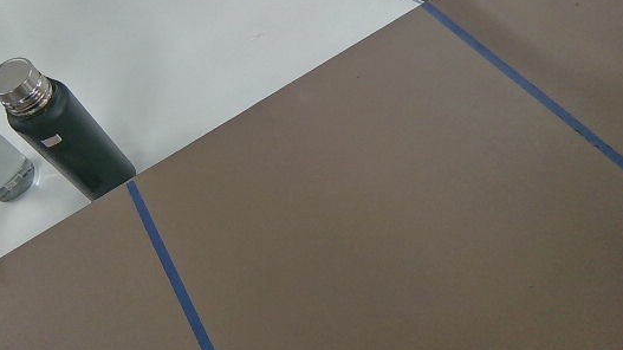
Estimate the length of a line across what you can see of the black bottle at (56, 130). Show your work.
Real span ≈ 6.6 cm
Opposite edges: (37, 150), (81, 105)
Span in the image = √((81 − 37)² + (150 − 105)²) = 63 px
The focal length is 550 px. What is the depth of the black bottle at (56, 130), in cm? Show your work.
Distance from the camera = focal length × real span ÷ span in the image = 550 × 6.6 ÷ 63 = 57.6 cm
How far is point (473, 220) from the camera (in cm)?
49.8
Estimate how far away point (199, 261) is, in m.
0.533
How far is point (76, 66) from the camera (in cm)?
88.1
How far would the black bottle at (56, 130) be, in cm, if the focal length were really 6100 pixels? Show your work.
Distance from the camera = focal length × real span ÷ span in the image = 6100 × 6.6 ÷ 63 = 639.0 cm
